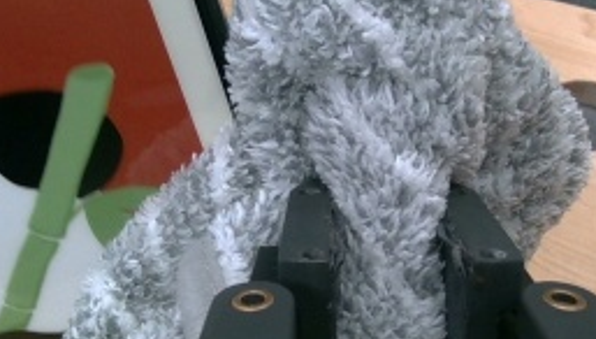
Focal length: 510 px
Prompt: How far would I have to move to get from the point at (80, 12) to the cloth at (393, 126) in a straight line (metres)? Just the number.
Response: 0.064

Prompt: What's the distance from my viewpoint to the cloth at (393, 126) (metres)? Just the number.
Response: 0.085

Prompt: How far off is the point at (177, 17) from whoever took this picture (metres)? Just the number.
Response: 0.104

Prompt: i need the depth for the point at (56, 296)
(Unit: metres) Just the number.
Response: 0.142

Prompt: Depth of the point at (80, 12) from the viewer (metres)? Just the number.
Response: 0.102

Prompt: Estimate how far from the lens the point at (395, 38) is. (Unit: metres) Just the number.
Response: 0.084

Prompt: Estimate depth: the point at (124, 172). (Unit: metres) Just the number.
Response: 0.109

